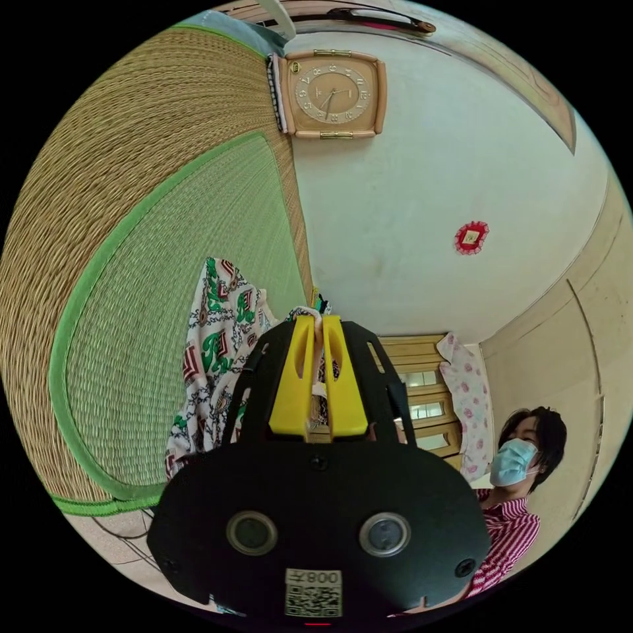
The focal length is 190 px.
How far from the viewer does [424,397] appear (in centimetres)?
201.6

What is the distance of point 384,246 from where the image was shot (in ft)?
4.023

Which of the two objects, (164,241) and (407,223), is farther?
(407,223)

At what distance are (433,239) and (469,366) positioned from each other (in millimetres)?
2013

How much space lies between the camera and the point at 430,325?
219.3 cm

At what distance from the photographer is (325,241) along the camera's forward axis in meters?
1.210

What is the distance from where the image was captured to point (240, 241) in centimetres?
35.5

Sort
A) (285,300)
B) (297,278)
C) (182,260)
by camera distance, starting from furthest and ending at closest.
(297,278) → (285,300) → (182,260)

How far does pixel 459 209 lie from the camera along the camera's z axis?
0.870 m

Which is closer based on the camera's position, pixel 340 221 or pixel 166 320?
pixel 166 320

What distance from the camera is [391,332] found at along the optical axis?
2371mm

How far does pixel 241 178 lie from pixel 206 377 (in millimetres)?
415

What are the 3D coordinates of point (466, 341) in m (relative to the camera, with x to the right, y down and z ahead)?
(2.602, 0.357, 2.663)

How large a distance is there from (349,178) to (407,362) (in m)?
2.156

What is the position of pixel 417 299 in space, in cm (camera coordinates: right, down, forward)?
(99.8, -21.8, 174.0)

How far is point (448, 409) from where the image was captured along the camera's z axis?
6.146ft

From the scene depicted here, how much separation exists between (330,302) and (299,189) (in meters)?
1.108

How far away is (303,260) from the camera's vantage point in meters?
1.117

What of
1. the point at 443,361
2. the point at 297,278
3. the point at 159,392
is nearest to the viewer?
the point at 159,392

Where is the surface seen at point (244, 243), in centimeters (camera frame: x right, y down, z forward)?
(-16.9, -17.3, 37.5)

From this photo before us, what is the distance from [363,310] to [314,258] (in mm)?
859

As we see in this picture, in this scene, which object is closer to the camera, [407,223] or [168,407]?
[168,407]

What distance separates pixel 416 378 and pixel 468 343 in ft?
5.380
